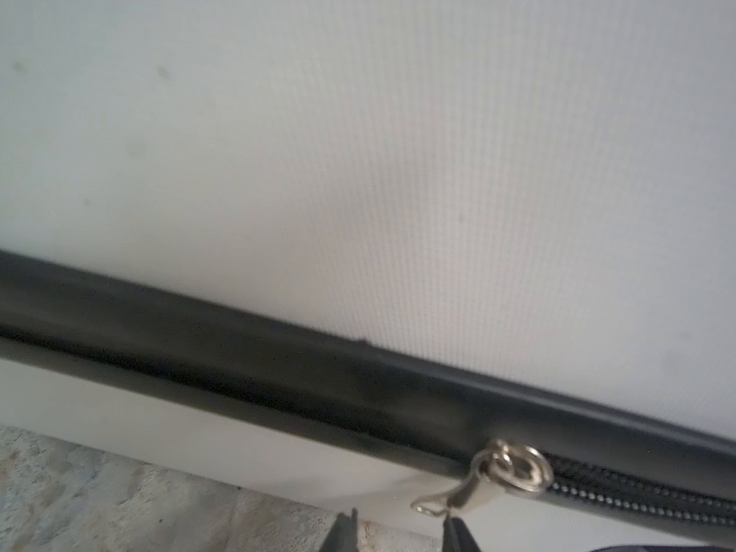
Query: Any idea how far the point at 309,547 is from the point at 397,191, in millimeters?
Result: Around 154 millimetres, point to point.
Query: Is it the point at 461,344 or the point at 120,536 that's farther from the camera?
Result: The point at 120,536 lies farther out.
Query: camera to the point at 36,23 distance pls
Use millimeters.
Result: About 48 millimetres.
